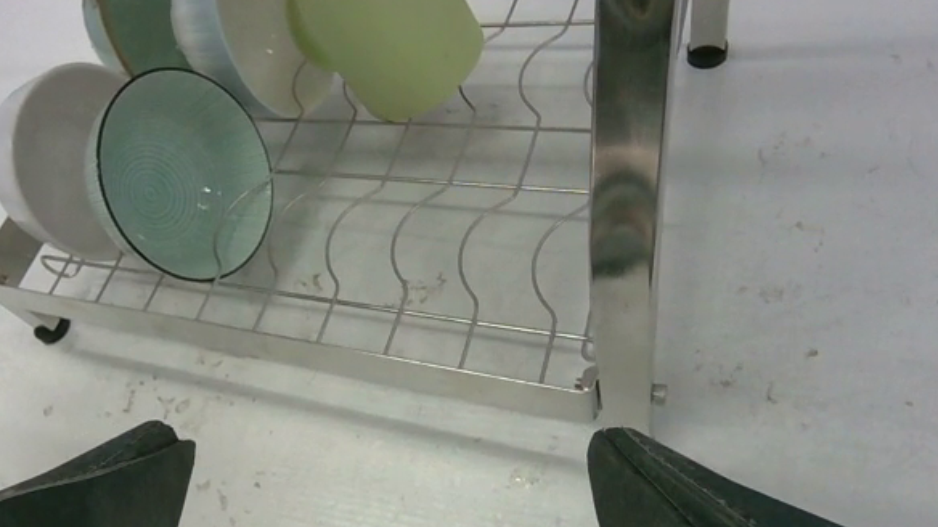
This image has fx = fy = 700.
> To back off from the teal plate seen at (180, 175), should the gripper slide right or left?
right
> In the photo, do the fingertips sit to the right or to the left of the white bowl seen at (47, 111)?
right
> Does 36 cm of forward motion undershoot the teal plate seen at (180, 175), in terms of where the gripper's fingertips end up? True or false?
false
> If the gripper travels 60 cm the way it's pointing, do its fingertips stop short of the point level with the white bowl seen at (47, 111)? True or false?
false
